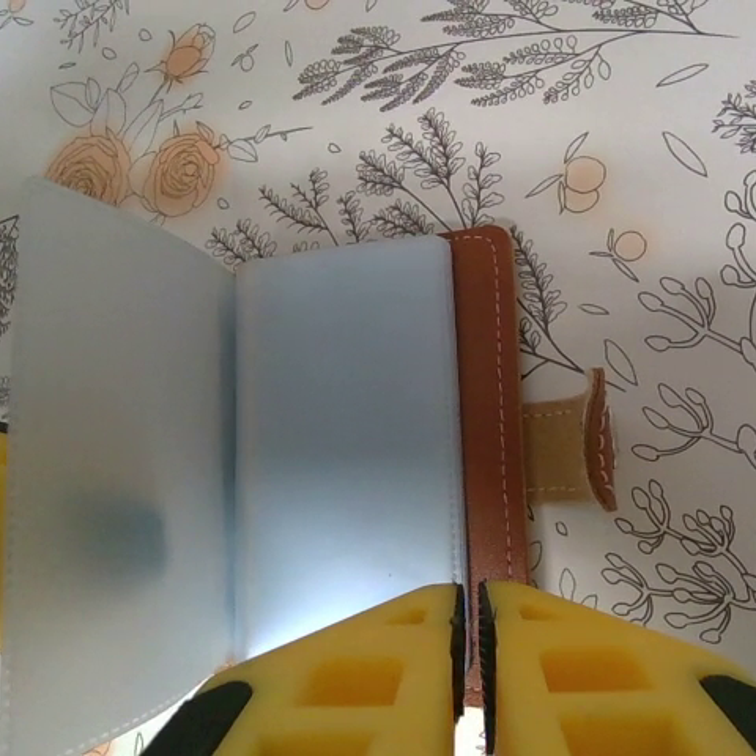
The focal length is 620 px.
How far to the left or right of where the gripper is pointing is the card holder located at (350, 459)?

left by 2.6 cm

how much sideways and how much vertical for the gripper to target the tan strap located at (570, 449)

right by 2.2 cm, then up by 0.2 cm

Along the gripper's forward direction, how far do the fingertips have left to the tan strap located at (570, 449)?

roughly 4.4 cm

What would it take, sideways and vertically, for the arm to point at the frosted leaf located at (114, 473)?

left by 6.4 cm, then up by 0.9 cm

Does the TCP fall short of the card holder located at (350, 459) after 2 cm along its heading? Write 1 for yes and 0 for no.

1

